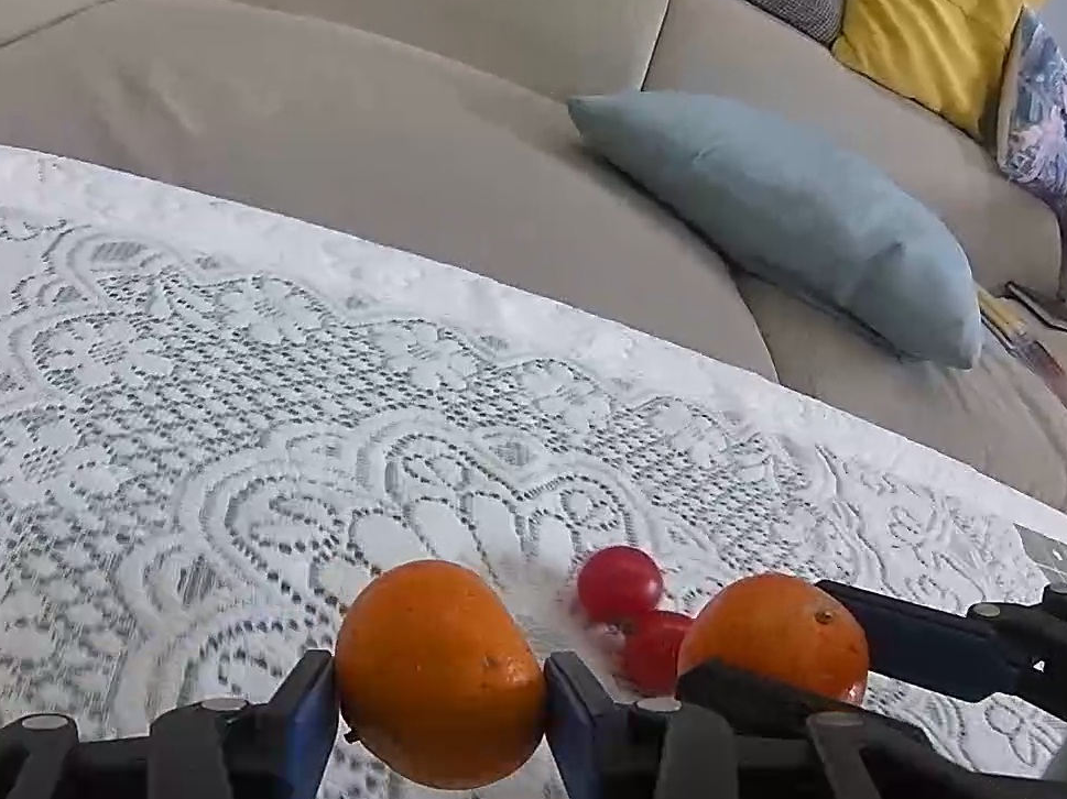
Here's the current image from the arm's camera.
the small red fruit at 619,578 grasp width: 3.1 centimetres
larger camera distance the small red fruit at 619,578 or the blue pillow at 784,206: the blue pillow
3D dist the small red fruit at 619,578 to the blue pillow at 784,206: 54.0 centimetres
